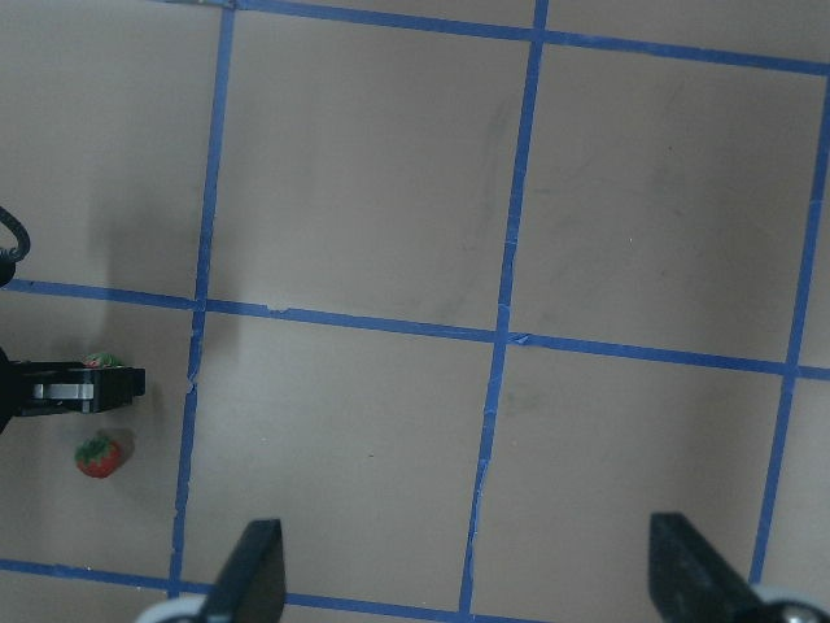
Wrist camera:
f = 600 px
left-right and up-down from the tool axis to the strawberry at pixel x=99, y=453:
left: 26.3 cm, then down: 8.3 cm
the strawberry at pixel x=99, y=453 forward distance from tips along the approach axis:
29.8 cm
